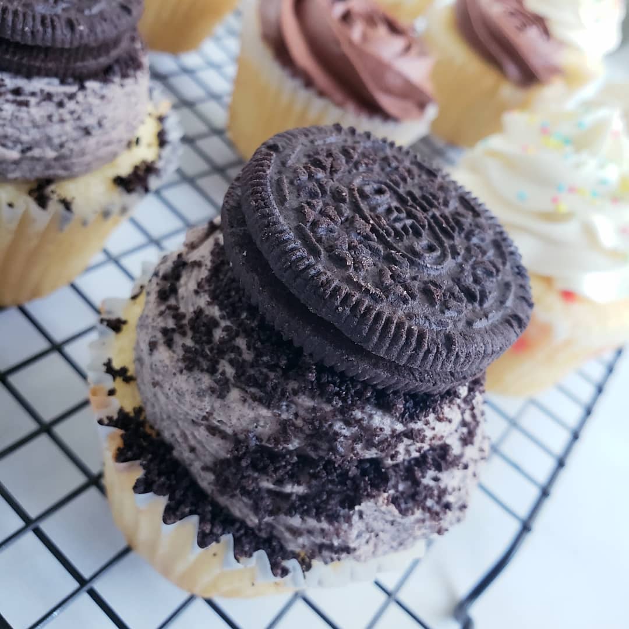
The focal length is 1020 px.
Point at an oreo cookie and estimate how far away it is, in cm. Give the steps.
Position in the image: (374, 261)
Opposite edges: (243, 175), (509, 344)
Apparent size = √((509 - 243)² + (344 - 175)²) = 315 px
Real size ≈ 4.6 cm
Distance from the camera = focal length × real size / apparent size = 1020 × 4.6 / 315 = 14.9 cm
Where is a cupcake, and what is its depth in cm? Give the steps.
Position in the image: (307, 370)
Opposite edges: (175, 581), (435, 172)
Apparent size = √((435 - 175)² + (581 - 172)²) = 485 px
Real size ≈ 7.3 cm
Distance from the camera = focal length × real size / apparent size = 1020 × 7.3 / 485 = 15.4 cm
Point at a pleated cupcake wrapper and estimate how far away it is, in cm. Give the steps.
Position in the image: (183, 534)
Opposite edges: (88, 375), (297, 589)
Apparent size = √((297 - 88)² + (589 - 375)²) = 299 px
Real size ≈ 4.8 cm
Distance from the camera = focal length × real size / apparent size = 1020 × 4.8 / 299 = 16.4 cm
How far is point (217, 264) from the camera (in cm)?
15.6
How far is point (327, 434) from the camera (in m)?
0.148
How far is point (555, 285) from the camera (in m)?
0.208
